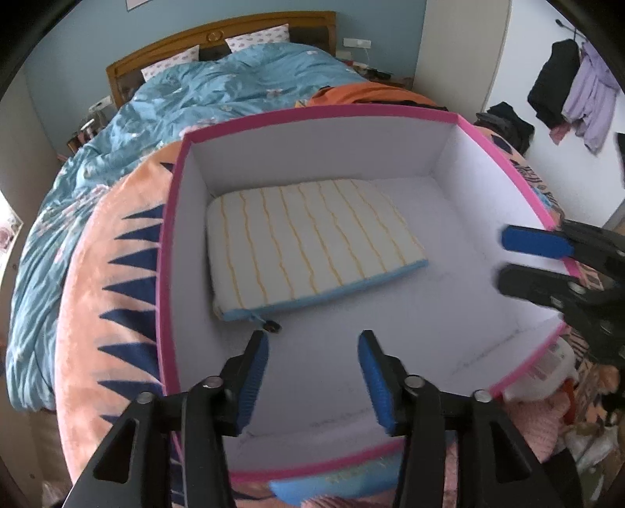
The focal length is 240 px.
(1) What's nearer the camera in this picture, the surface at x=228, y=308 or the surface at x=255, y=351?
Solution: the surface at x=255, y=351
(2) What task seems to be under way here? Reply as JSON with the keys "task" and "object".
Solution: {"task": "picking up or placing an item in an open bin", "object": "striped pouch"}
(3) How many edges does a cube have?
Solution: A cube has twelve edges.
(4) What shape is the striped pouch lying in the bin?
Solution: It is roughly rectangular with rounded corners.
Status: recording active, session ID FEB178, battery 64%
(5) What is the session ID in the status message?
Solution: FEB178
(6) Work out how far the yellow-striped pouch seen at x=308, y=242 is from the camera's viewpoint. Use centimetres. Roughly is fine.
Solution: 20 cm
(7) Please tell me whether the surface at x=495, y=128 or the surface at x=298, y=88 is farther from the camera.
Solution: the surface at x=495, y=128
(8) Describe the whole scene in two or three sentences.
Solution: A bedroom is seen through a wide-angle camera, with black gripper fingers reaching in from the bottom and right edges. A white-lined open bin with a pink rim holds a striped zip pouch. Behind it are an unmade bed with shiny blue bedding and a wooden headboard, and clothes hanging on the wall.
